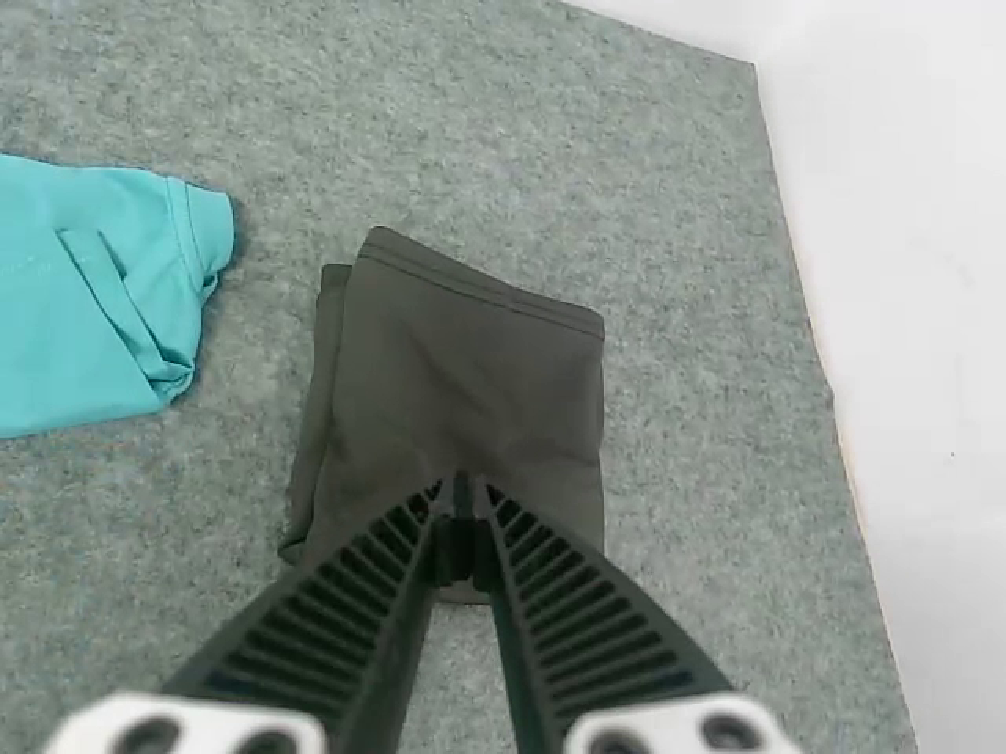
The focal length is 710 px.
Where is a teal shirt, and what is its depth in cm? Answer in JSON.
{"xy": [113, 252], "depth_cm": 32.2}
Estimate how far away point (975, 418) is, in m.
0.443
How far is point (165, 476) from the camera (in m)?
0.315
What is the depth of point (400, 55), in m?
0.448
